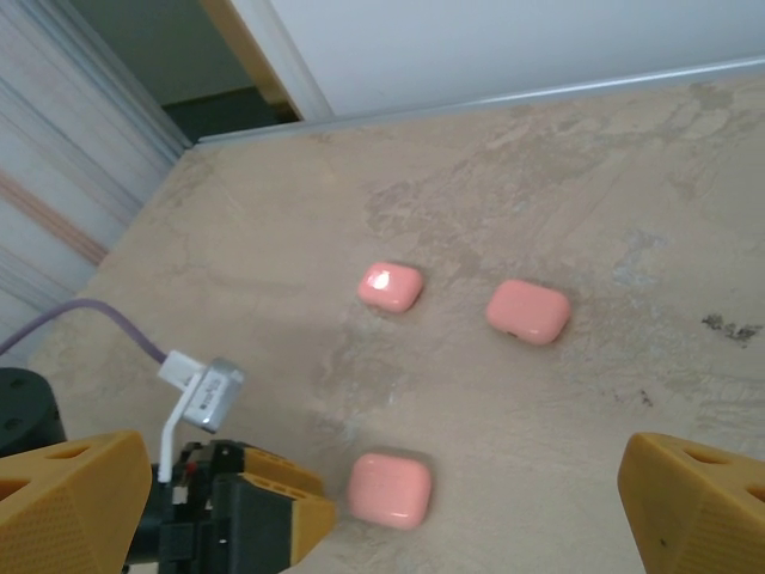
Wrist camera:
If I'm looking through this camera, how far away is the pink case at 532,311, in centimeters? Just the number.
35.4
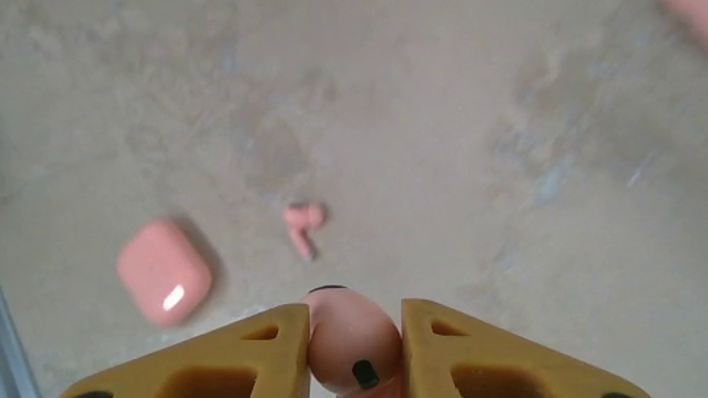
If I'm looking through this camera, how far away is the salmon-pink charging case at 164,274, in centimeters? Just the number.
32.3
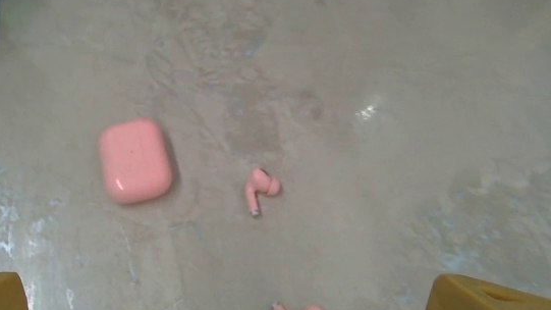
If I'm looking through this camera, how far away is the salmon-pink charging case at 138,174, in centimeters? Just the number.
26.1
